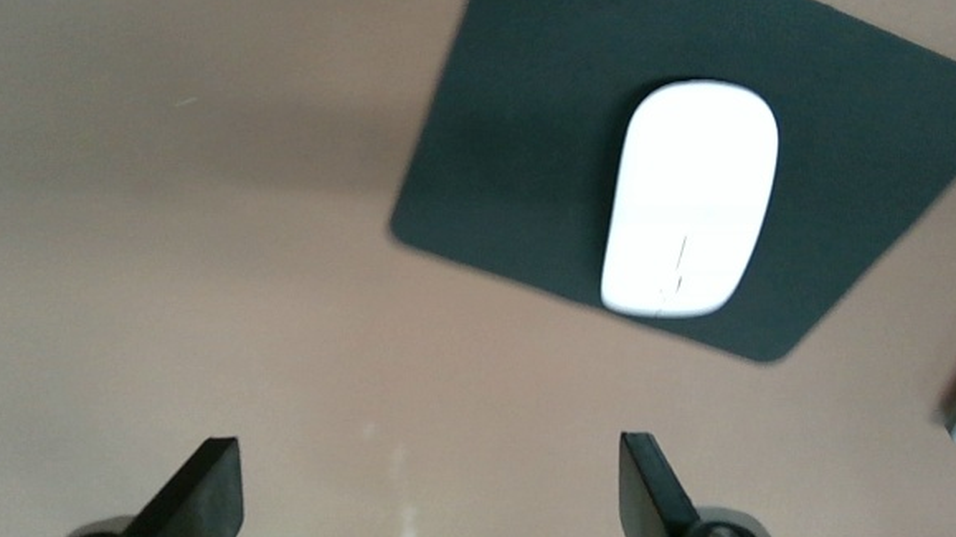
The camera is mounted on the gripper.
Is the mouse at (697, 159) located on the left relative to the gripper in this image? No.
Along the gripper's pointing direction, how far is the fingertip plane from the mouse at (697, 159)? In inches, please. 3 in.
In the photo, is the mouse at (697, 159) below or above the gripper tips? Above.
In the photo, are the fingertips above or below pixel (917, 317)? Below.
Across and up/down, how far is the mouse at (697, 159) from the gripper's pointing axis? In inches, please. Right 4 in and up 3 in.
